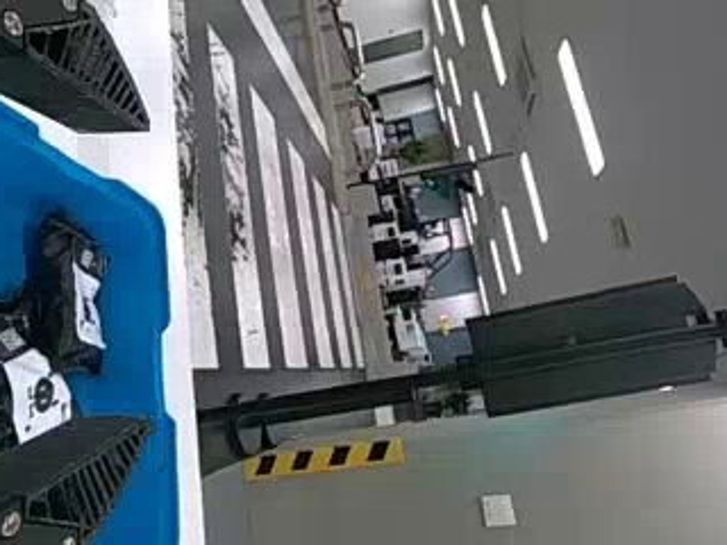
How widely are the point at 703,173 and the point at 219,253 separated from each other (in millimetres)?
2866

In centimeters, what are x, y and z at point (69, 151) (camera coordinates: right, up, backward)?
(-29.7, 12.3, -47.5)

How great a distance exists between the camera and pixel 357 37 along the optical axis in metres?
8.434

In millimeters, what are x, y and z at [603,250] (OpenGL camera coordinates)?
(2243, 205, -4787)

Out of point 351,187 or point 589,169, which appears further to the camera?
point 351,187

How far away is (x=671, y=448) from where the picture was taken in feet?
7.136

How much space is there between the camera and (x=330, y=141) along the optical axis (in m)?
7.391

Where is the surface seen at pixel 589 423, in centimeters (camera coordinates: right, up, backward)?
(99.4, -66.9, -224.7)

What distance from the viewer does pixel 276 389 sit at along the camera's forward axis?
3148mm

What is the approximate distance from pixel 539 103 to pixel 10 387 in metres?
6.216

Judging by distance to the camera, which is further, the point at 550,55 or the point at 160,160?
the point at 550,55

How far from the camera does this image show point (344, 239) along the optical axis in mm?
7053

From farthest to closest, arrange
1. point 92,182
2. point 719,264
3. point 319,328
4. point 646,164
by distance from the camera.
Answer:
1. point 319,328
2. point 646,164
3. point 719,264
4. point 92,182

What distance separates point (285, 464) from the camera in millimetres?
2423

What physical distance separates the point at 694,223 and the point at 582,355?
2.234 meters

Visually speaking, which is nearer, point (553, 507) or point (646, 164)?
point (553, 507)

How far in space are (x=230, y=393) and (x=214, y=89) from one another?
1.901 meters

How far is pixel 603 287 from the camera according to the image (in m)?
4.974

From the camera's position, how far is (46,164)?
1.154 ft

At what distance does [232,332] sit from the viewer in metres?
2.645

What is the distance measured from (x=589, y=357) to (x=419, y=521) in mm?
1190

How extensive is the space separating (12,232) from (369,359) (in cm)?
688.7

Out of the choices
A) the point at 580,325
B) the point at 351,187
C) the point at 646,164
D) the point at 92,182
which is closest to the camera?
the point at 92,182
